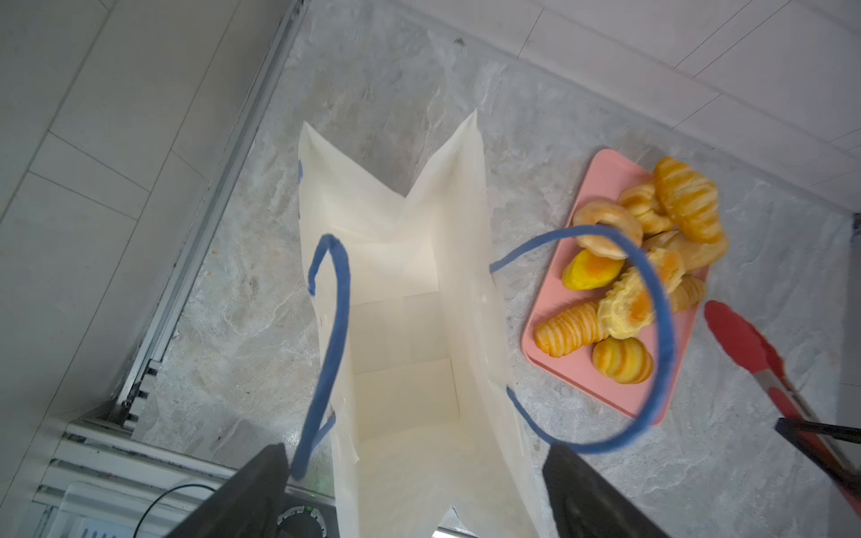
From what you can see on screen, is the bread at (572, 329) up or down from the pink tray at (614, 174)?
down
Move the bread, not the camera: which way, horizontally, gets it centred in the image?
left
